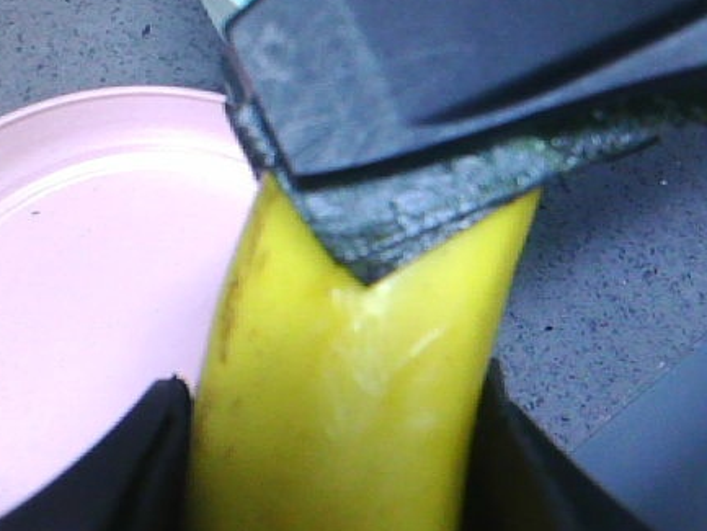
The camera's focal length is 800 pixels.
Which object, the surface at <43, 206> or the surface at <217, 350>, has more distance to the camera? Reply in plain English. Of the two, the surface at <43, 206> and the surface at <217, 350>, the farther is the surface at <43, 206>.
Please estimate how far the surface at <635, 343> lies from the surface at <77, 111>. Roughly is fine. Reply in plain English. In the real scene, the surface at <635, 343> and the surface at <77, 111> are separated by 23 cm, point to point.
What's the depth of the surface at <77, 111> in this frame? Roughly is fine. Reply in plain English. In camera coordinates, the surface at <77, 111> has a depth of 30 cm.
